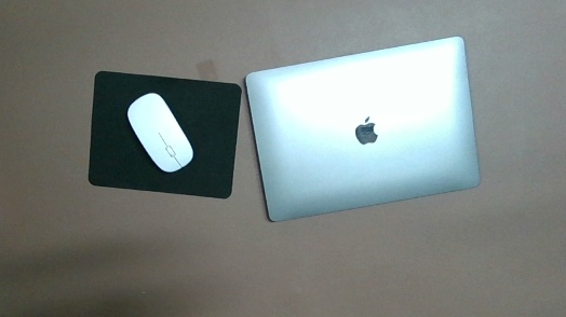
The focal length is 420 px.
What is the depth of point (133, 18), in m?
0.574
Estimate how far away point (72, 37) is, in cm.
57.8
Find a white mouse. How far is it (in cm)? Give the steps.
Position in the image: (159, 132)
Edges: (138, 98), (181, 168)
Span in the image = √((181 − 138)² + (168 − 98)²) = 82 px
True span ≈ 11.2 cm
Depth = focal length × true span ÷ span in the image = 420 × 11.2 ÷ 82 = 57.4 cm
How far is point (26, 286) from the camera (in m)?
0.622
